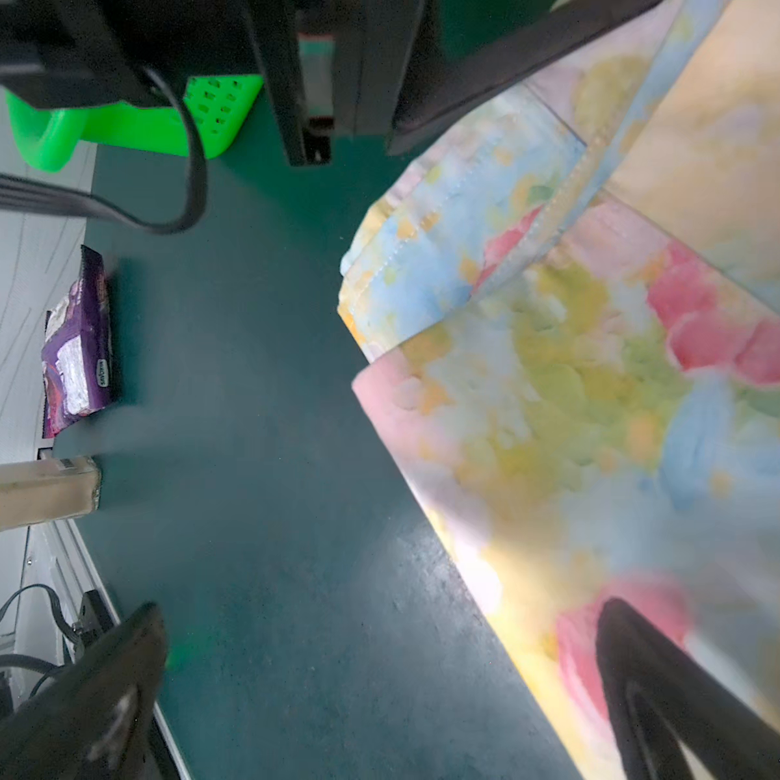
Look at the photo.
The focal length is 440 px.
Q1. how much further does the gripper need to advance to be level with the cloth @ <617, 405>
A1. That'd be 5 centimetres.

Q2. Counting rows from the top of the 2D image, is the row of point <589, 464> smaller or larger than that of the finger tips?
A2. The row number is smaller for point <589, 464>.

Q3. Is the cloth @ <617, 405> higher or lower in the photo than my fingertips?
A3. In the photo, the cloth @ <617, 405> appears higher than the fingertips.

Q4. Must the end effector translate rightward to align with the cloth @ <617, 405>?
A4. yes

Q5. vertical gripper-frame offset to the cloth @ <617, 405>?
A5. Go 3 centimetres up.

